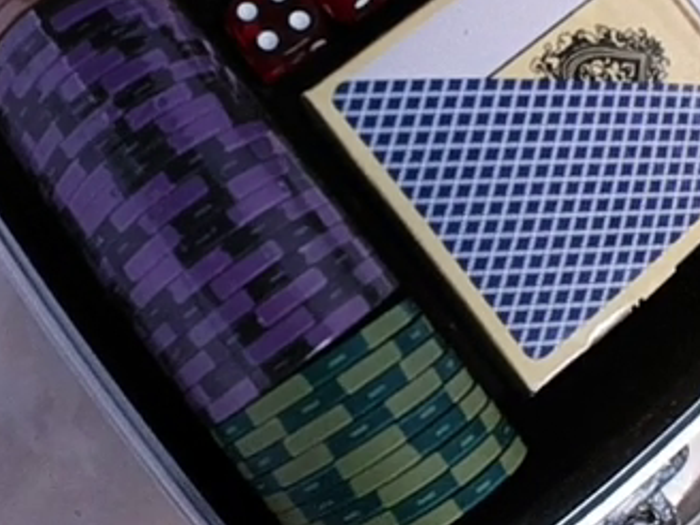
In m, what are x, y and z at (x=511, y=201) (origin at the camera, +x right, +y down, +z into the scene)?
(0.027, -0.010, 0.126)

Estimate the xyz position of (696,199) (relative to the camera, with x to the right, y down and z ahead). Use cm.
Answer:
(6.3, -1.0, 12.7)

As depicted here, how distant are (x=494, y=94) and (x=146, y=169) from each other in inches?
2.37

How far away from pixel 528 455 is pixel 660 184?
2.06 inches

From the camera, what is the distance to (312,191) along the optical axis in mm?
116

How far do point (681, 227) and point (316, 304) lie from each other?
6.8 cm

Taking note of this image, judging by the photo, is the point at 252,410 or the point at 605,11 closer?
the point at 252,410

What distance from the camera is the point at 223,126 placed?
0.110 metres

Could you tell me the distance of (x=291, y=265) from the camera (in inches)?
4.20

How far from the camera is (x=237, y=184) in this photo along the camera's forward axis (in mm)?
108

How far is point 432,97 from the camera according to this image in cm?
12.6

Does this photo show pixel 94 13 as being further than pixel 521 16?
No

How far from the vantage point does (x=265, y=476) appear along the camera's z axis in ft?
0.360

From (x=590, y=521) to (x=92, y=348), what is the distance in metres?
0.086

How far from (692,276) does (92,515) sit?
126 millimetres

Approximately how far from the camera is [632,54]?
0.128 meters

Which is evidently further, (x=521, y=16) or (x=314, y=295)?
(x=521, y=16)

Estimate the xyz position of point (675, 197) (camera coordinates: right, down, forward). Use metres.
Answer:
(0.059, -0.011, 0.127)

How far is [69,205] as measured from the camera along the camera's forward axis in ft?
0.363

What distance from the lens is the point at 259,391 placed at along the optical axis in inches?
4.14

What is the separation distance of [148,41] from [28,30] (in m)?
0.019
